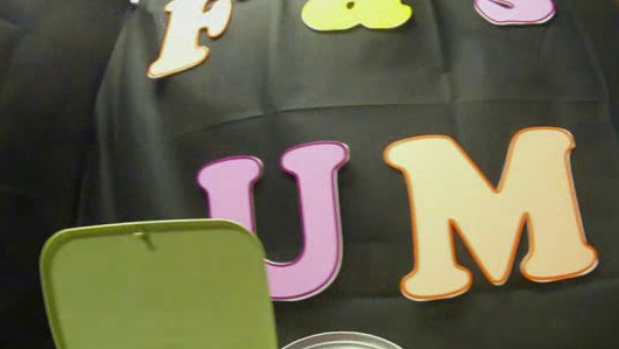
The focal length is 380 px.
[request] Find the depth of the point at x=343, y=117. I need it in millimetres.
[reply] 661 mm
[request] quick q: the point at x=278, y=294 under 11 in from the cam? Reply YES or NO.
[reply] NO
